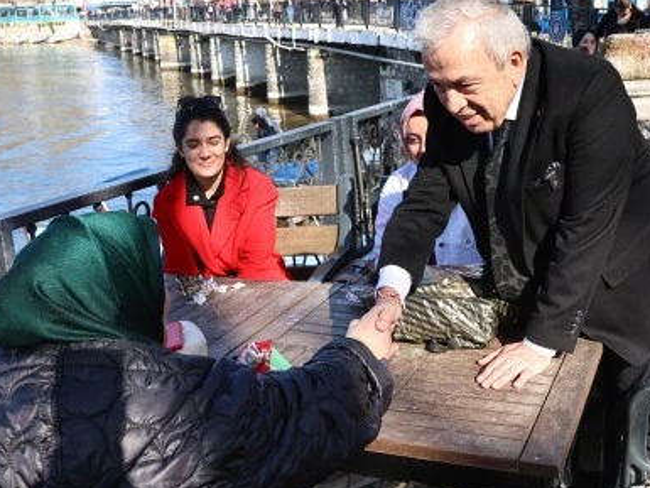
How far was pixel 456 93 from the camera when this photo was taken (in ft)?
6.83

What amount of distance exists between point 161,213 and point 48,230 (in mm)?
2429

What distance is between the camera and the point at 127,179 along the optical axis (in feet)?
12.5

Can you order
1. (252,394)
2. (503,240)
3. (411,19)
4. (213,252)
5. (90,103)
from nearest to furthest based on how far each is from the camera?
(252,394) < (503,240) < (213,252) < (411,19) < (90,103)

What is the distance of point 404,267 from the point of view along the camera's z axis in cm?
244

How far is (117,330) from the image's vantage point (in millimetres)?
1309

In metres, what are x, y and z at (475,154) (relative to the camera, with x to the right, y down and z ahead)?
(0.42, -0.25, 2.34)

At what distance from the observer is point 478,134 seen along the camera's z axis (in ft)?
7.51

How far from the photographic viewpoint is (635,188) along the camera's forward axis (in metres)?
2.29

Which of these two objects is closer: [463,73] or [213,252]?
[463,73]

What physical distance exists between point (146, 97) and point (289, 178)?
132 ft

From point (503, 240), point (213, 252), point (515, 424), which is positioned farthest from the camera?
point (213, 252)

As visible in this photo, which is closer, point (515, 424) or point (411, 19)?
point (515, 424)

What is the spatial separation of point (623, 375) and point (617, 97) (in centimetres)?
85

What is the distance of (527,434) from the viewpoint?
71.1 inches

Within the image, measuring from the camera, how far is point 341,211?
4460mm

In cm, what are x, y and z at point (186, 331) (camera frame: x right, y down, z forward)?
(-37, 24, 231)

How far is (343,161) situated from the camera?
4987mm

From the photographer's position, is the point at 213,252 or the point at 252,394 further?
the point at 213,252

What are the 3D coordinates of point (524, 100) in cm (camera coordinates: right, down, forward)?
(51, -37, 215)

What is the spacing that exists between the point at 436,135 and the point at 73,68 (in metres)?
65.0

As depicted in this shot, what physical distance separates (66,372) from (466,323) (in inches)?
47.8

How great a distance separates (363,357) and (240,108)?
39.4 meters
